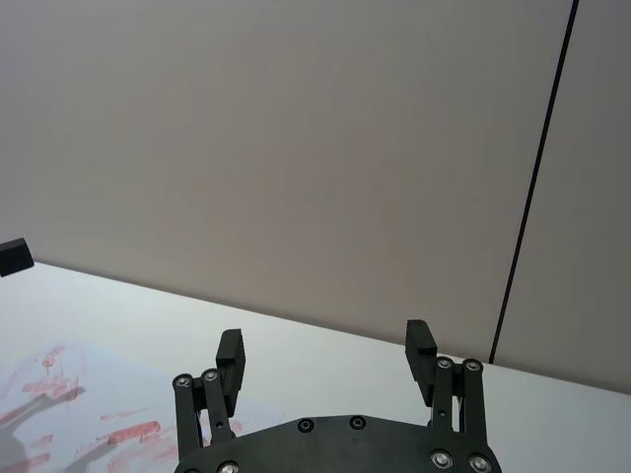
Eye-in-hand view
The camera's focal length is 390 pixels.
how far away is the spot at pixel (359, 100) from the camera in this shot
Roughly 15.0 inches from the viewpoint.
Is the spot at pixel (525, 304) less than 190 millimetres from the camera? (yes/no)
no
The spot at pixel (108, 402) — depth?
That's 14.6 inches.
